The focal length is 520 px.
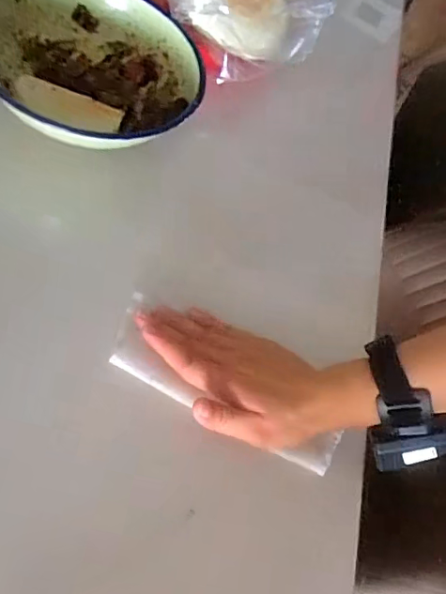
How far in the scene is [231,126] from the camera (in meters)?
0.58

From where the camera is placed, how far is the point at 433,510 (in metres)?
0.44

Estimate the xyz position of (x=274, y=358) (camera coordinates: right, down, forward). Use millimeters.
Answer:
(40, 48, 403)

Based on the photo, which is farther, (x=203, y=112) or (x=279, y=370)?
(x=203, y=112)

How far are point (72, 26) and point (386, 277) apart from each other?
1.442 feet

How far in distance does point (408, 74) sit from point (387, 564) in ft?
4.42

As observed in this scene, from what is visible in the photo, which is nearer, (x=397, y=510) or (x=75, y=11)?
(x=397, y=510)

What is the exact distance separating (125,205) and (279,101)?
217 mm

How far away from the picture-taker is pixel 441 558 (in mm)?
427

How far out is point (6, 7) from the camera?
0.46 m

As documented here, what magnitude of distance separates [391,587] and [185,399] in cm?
23.8

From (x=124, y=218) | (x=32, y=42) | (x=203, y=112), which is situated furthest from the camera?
(x=124, y=218)

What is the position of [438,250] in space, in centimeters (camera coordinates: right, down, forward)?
(24.6, -5.4, 59.8)

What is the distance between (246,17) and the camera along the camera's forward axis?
19.24 inches

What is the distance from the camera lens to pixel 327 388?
0.38m

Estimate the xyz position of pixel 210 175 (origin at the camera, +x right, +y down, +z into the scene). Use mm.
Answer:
(-14, -144, 624)

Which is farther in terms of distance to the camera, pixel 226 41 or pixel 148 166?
pixel 148 166

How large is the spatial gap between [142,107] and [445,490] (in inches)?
16.93

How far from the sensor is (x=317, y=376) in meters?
0.39

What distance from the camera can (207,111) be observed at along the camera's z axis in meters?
0.57

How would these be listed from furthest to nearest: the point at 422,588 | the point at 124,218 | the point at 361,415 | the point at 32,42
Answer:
the point at 124,218 > the point at 32,42 > the point at 422,588 > the point at 361,415

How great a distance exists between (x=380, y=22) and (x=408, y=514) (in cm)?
226.8

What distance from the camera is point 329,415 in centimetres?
37.6
